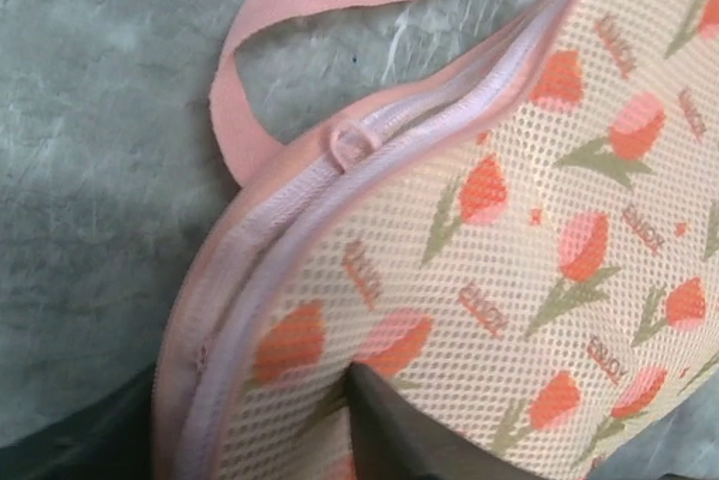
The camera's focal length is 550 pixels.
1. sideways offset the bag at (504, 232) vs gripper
right: 6.8 centimetres
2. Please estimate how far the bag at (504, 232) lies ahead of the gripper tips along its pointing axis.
3.5 centimetres
